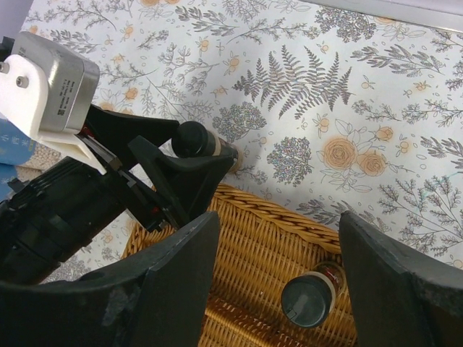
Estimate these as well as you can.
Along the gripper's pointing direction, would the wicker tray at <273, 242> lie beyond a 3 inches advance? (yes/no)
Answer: Yes.
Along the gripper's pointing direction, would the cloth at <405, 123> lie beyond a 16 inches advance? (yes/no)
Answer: No.
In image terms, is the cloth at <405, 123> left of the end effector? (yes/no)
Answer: No.
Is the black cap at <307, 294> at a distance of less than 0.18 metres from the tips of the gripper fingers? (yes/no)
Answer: Yes.
